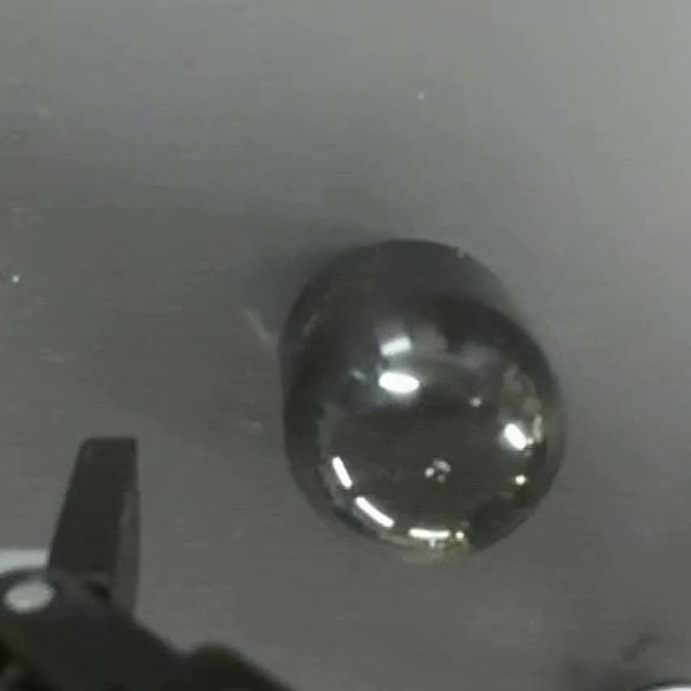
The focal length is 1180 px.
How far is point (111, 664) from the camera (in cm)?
10.0
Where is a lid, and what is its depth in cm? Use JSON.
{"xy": [422, 406], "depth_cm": 20.9}
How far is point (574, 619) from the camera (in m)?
0.276
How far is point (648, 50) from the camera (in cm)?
23.0
